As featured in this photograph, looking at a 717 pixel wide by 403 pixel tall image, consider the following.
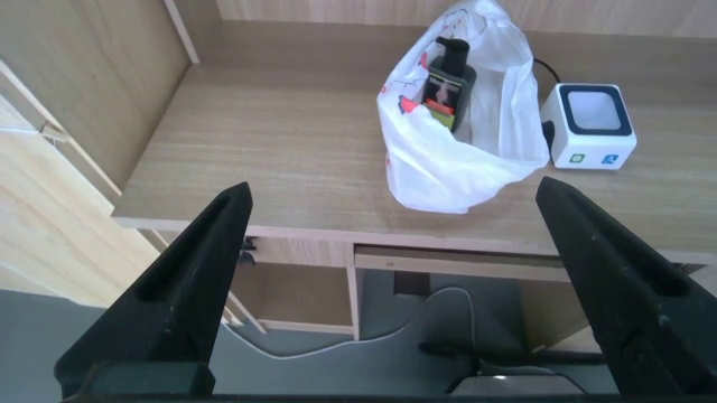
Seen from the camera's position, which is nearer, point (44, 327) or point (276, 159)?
point (276, 159)

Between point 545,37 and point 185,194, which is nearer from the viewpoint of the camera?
point 185,194

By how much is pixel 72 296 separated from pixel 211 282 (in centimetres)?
120.7

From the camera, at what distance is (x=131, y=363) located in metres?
0.067

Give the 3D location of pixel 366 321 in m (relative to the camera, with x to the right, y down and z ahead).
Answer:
(0.030, 0.336, 1.121)

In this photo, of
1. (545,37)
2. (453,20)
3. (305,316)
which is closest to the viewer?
(453,20)

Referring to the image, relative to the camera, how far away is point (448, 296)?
1.159 metres

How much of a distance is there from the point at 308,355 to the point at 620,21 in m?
1.068

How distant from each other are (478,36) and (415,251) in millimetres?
361

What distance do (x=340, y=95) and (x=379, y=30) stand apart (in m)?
0.206

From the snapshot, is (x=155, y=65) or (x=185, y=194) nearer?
(x=185, y=194)

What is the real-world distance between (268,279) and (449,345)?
557 mm

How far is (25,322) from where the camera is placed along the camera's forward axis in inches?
45.80

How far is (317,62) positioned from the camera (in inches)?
26.46

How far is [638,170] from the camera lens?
0.537 m

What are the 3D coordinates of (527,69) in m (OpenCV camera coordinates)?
(0.242, -0.199, 0.526)

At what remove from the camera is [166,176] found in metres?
0.522

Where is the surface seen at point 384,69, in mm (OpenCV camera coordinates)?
(50, -249, 661)

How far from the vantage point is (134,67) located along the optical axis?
542mm

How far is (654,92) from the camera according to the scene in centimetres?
63.3

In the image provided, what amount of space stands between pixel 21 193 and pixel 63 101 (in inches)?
8.38

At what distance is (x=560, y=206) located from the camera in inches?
4.43

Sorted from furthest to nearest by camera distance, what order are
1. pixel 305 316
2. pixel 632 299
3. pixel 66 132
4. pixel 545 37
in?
pixel 305 316
pixel 545 37
pixel 66 132
pixel 632 299
